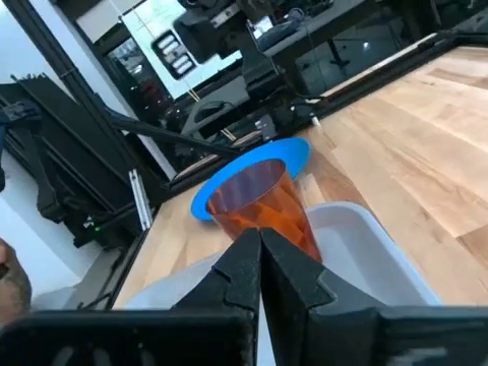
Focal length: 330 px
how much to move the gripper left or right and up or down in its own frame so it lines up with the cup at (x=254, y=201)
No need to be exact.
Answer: 1cm right; 6cm down.
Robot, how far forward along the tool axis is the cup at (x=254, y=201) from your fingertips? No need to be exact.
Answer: 17cm forward.
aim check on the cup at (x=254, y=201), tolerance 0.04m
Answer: no
